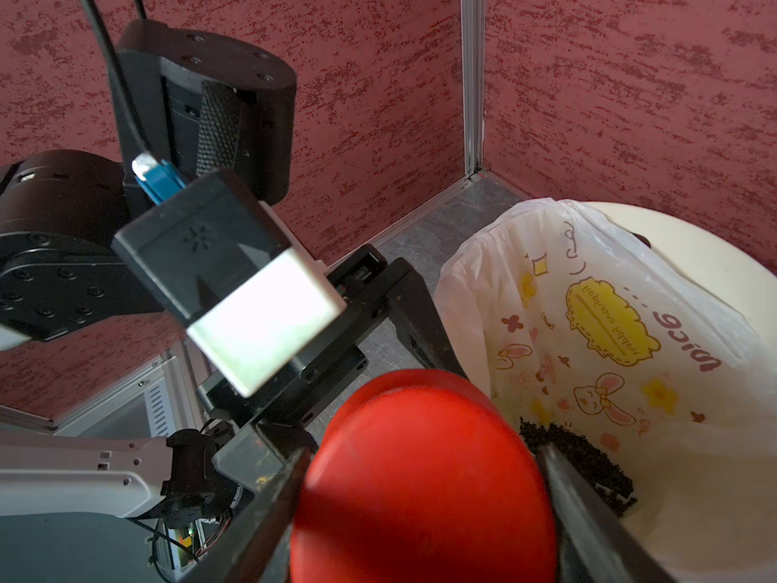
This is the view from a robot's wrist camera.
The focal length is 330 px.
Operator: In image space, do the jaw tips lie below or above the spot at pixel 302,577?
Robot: above
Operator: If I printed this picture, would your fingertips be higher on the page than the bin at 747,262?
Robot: no
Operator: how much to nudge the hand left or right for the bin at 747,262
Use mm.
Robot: right: 256 millimetres
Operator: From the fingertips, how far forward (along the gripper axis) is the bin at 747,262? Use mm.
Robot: roughly 177 millimetres
